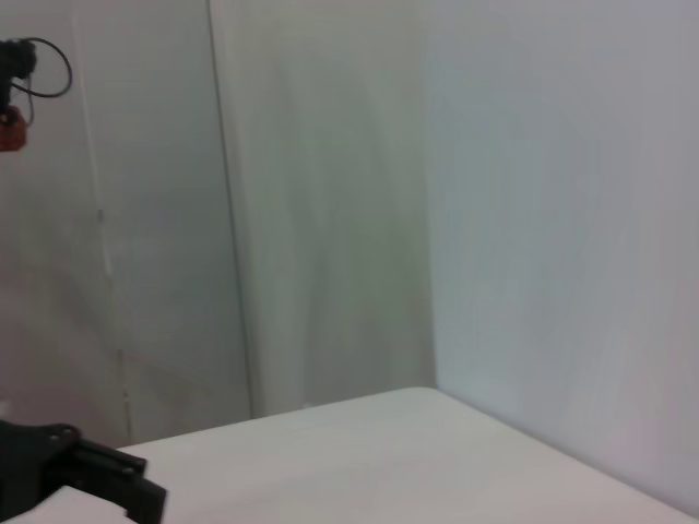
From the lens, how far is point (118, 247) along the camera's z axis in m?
1.575

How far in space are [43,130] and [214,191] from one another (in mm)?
395

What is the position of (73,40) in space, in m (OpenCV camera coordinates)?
(-0.637, -0.502, 1.502)

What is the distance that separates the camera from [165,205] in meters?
1.596

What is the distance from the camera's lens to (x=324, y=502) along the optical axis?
0.543 metres

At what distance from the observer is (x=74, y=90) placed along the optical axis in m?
1.511

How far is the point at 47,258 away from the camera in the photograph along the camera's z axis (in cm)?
152.2

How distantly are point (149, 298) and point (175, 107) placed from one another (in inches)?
18.26

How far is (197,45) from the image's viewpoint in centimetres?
158.0

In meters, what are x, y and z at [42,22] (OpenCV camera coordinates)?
(-0.698, -0.536, 1.480)

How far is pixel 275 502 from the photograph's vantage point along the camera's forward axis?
0.548 metres

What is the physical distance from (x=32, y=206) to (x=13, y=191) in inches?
1.94

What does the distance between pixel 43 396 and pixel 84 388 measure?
0.090m

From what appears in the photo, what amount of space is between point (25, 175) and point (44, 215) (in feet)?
0.316

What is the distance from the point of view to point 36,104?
4.879 feet

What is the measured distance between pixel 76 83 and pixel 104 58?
84mm

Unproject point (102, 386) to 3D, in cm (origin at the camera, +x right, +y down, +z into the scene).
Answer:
(-61.5, 29.8, 160.9)

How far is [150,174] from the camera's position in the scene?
1.577 m
